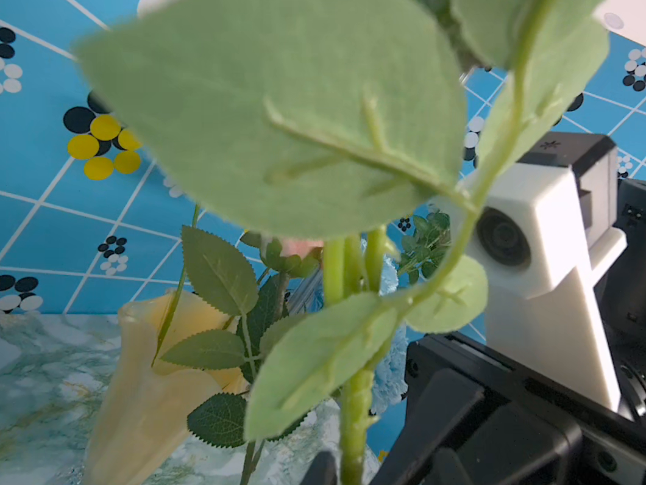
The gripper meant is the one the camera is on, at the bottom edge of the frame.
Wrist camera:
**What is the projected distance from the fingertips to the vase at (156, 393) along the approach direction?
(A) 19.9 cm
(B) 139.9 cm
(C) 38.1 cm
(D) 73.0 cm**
A

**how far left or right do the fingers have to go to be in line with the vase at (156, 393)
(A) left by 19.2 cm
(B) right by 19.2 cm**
A

